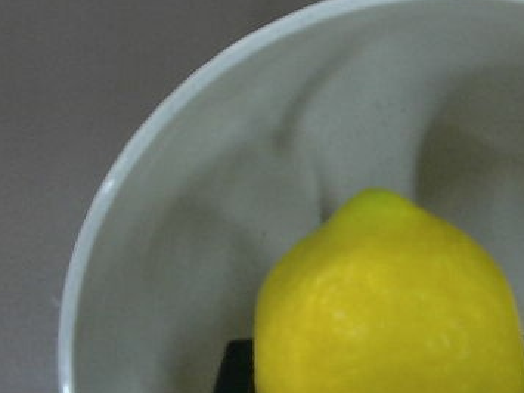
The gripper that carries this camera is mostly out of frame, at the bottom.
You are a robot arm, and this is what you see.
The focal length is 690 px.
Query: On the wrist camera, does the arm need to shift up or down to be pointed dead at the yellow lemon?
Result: up
